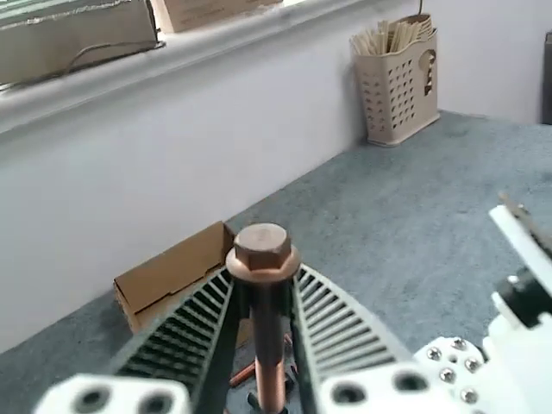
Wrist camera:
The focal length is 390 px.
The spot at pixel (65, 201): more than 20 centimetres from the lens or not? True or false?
True.
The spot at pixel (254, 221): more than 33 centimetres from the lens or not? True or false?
True.
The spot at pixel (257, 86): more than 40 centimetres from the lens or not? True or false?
True.
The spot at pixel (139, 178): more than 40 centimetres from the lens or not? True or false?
True.
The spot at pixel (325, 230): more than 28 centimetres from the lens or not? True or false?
True.
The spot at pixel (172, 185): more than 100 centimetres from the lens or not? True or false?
False.
